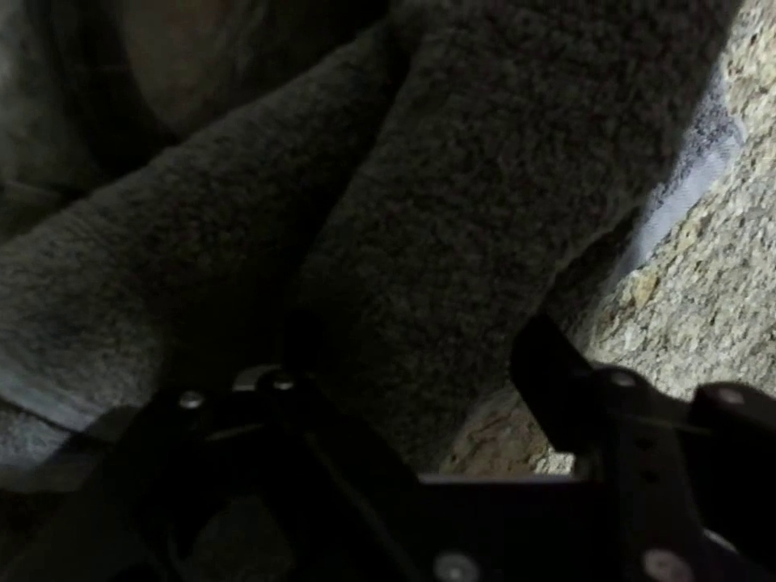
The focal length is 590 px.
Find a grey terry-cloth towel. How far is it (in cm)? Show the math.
Pixel: (386, 203)
Edges: (244, 107), (451, 439)
Span in pixels = sqrt((451 - 244)**2 + (439 - 107)**2) = 391 px
Physical span ~ 10.1 cm
Distance from the camera = focal length * physical span / span in pixels = 590 * 10.1 / 391 = 15.2 cm
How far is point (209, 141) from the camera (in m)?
0.15
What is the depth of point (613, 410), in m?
0.11
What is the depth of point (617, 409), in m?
0.11
